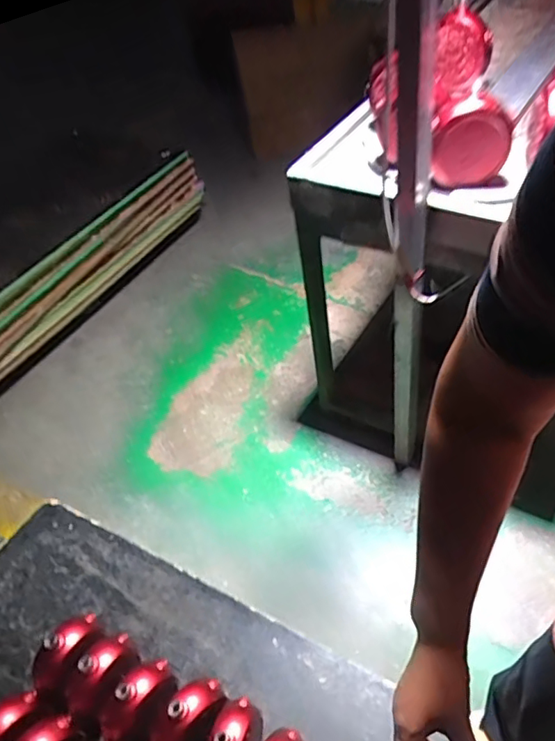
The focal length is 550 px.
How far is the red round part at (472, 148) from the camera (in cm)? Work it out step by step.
Edge pixels: (475, 109), (475, 187)
Physical size ≈ 12.8 cm
Apparent size = 187 − 109 = 78 px
Depth = focal length × physical size / apparent size = 550 × 12.8 / 78 = 90.3 cm
